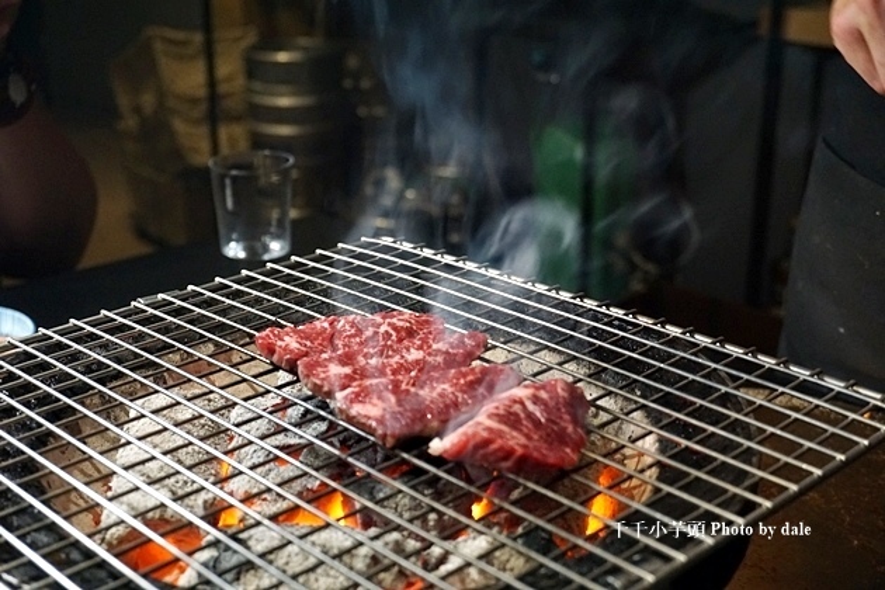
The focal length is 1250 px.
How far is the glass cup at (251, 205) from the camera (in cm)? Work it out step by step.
Opposite edges: (253, 150), (253, 261)
Actual span ≈ 9.9 cm
Span in pixels = 261 - 150 = 111 px
Distance = focal length · actual span / span in pixels = 1250 · 9.9 / 111 = 111.5 cm
